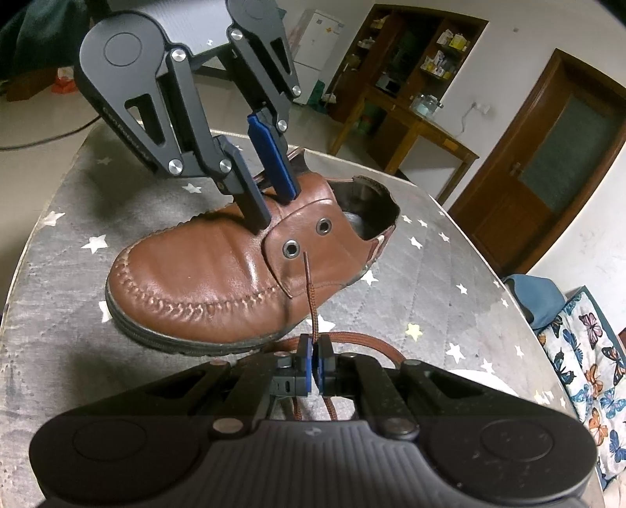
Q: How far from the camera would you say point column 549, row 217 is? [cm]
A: 161.3 centimeters or so.
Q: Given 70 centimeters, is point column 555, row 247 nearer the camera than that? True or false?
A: False.
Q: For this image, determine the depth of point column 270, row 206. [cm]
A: Around 18.2 centimeters.
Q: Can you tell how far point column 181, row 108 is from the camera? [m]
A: Somewhere near 0.105 meters.
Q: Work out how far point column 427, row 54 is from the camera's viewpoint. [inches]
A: Point column 427, row 54 sits about 92.7 inches away.
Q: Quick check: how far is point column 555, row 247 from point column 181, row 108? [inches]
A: Roughly 84.3 inches in a straight line.
